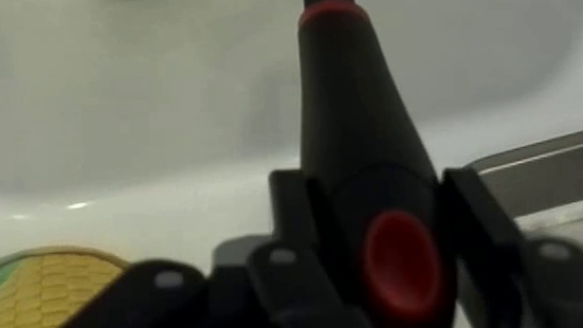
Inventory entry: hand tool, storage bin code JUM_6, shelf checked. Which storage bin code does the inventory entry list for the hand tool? The storage bin code is JUM_6.
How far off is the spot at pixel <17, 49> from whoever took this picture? The depth is 17.7 inches.
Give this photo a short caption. A robot gripper closes around a black and red handle.
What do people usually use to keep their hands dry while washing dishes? Rubber gloves
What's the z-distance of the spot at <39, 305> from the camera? Somewhere near 15.4 inches.
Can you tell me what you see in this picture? My black gripper fingers are around a black handle with red accents, above a pale surface with a yellow textured item at the lower left.
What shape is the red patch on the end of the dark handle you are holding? Oval
